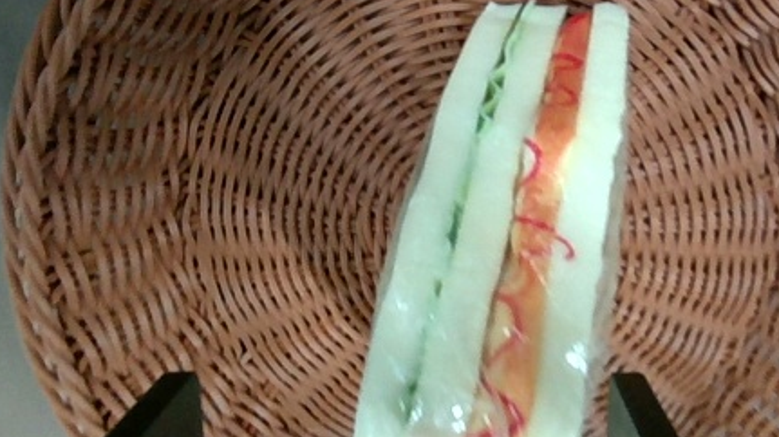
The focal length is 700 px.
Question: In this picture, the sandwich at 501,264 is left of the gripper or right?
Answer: Easy: right.

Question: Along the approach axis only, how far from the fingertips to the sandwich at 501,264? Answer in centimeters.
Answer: Roughly 1.0 cm ahead of the tips.

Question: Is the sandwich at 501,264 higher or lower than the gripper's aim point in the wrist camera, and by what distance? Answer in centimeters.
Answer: Moving 2.8 cm up aligns it.

